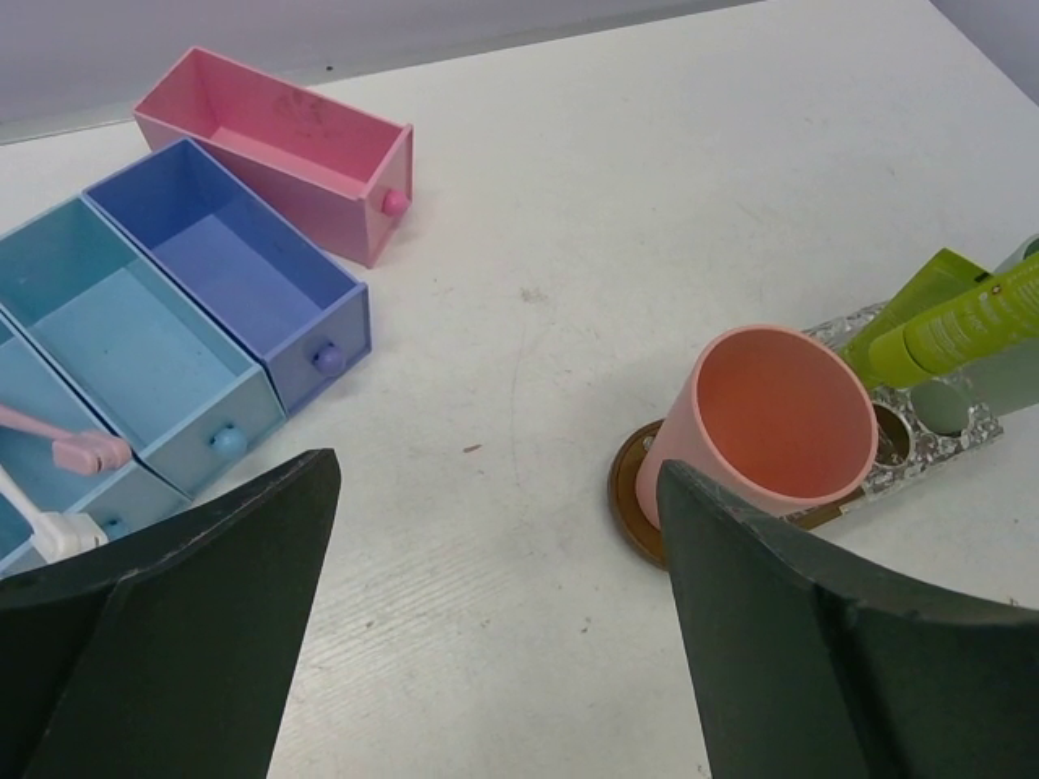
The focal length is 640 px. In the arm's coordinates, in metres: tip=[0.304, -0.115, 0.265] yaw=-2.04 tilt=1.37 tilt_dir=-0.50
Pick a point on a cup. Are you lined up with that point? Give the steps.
Cup: at (770, 417)
Spot straight below the gripper: (450, 625)
Gap right in the picture ≈ 0.164 m
Gap up in the picture ≈ 0.100 m
Picture right, in the arm's axes = (cos(yaw), sin(yaw)) = (cos(-2.04), sin(-2.04)) = (-0.452, -0.892)
Picture up, in the arm's axes = (-sin(yaw), cos(yaw)) = (0.892, -0.452)
Move = gap right · picture right + gap up · picture up = 0.164 · (-0.452, -0.892) + 0.100 · (0.892, -0.452) = (0.015, -0.191) m
New position = tip + move = (0.304, -0.115) + (0.015, -0.191) = (0.319, -0.306) m
Length of the move = √(0.015² + (-0.191)²) = 0.192 m
Lined up (within 0.02 m)? 0.192 ≥ 0.02, so no
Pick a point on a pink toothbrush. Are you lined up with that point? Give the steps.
Pink toothbrush: at (88, 453)
Spot straight below the gripper: (450, 625)
Gap right in the picture ≈ -0.175 m
Gap up in the picture ≈ 0.056 m
Picture right, in the arm's axes = (cos(yaw), sin(yaw)) = (cos(-2.04), sin(-2.04)) = (-0.452, -0.892)
Picture up, in the arm's axes = (-sin(yaw), cos(yaw)) = (0.892, -0.452)
Move = gap right · picture right + gap up · picture up = -0.175 · (-0.452, -0.892) + 0.056 · (0.892, -0.452) = (0.129, 0.131) m
New position = tip + move = (0.304, -0.115) + (0.129, 0.131) = (0.433, 0.016) m
Length of the move = √(0.129² + 0.131²) = 0.184 m
Lined up (within 0.02 m)? 0.184 ≥ 0.02, so no
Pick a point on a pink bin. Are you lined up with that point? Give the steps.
Pink bin: at (330, 163)
Spot straight below the gripper: (450, 625)
Gap right in the picture ≈ -0.114 m
Gap up in the picture ≈ 0.329 m
Picture right, in the arm's axes = (cos(yaw), sin(yaw)) = (cos(-2.04), sin(-2.04)) = (-0.452, -0.892)
Picture up, in the arm's axes = (-sin(yaw), cos(yaw)) = (0.892, -0.452)
Move = gap right · picture right + gap up · picture up = -0.114 · (-0.452, -0.892) + 0.329 · (0.892, -0.452) = (0.345, -0.047) m
New position = tip + move = (0.304, -0.115) + (0.345, -0.047) = (0.649, -0.162) m
Length of the move = √(0.345² + (-0.047)²) = 0.348 m
Lined up (within 0.02 m)? 0.348 ≥ 0.02, so no
